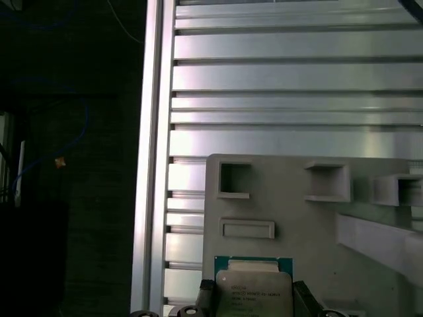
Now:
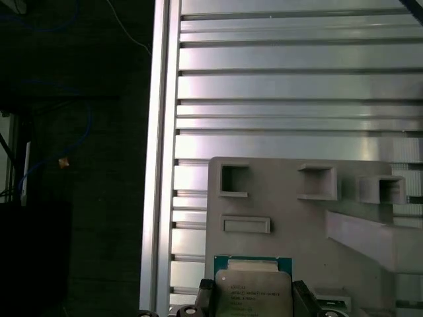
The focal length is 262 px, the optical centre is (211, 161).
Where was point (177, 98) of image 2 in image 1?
[172, 89]
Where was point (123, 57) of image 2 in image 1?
[121, 54]
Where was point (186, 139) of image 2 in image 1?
[181, 134]
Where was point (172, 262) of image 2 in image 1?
[166, 269]
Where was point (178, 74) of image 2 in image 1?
[173, 64]
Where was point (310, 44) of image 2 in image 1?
[317, 30]
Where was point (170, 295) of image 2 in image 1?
[164, 305]
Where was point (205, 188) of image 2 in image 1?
[202, 188]
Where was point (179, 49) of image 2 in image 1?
[174, 36]
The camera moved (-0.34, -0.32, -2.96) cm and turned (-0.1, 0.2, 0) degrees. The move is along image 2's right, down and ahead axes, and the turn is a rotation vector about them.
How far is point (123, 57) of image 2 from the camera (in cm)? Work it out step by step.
Same point in image 1: (121, 54)
Lens distortion: small
With the camera's turn undone = (121, 54) rotated by (0.1, -0.2, 0) degrees = (120, 53)
Shift in y = 53 - 57 = -4 px, too small to triangulate
Depth by eye ≈ 114.9 cm
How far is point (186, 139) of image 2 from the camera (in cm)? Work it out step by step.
Same point in image 1: (181, 134)
Lens distortion: small
With the camera's turn undone = (181, 134) rotated by (0.1, -0.2, 0) degrees = (180, 134)
Shift in x = 180 - 186 = -6 px, too small to triangulate
Depth by eye ≈ 33.3 cm
